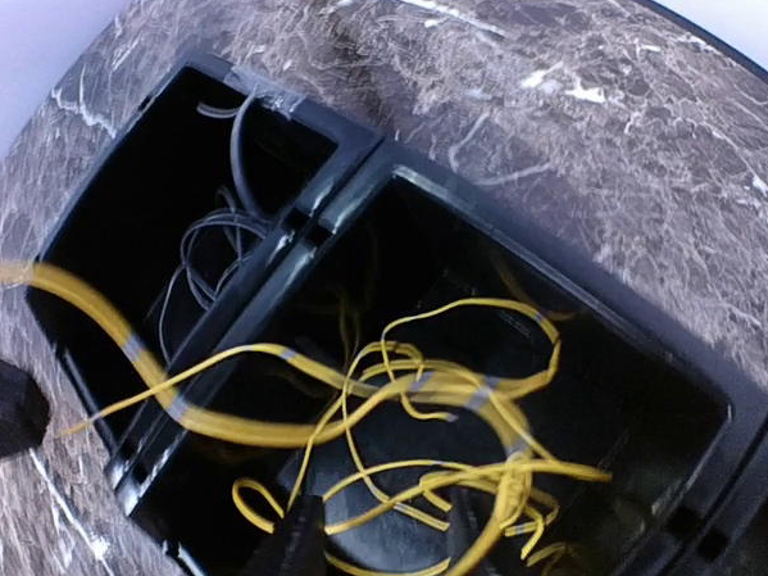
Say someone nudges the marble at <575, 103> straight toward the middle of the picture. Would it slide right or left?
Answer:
left
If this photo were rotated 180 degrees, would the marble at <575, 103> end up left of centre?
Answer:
yes
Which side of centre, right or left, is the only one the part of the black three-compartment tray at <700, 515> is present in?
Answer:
right
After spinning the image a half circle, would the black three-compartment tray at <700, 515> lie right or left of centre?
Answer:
left
